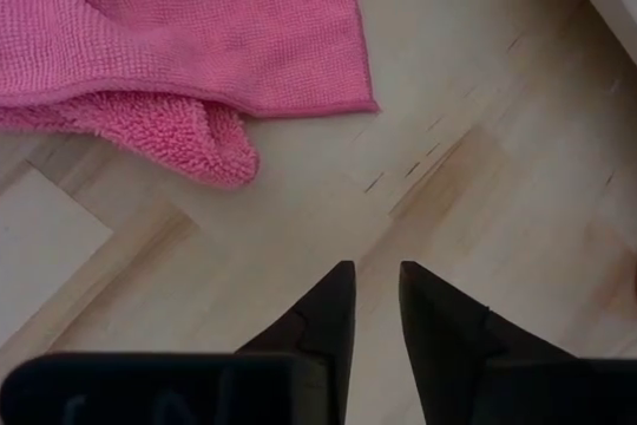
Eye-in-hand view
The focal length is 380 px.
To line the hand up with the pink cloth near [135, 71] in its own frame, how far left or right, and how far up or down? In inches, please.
Left by 3.2 inches, up by 2.3 inches.
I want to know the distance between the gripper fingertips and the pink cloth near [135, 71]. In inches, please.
Roughly 4.3 inches.
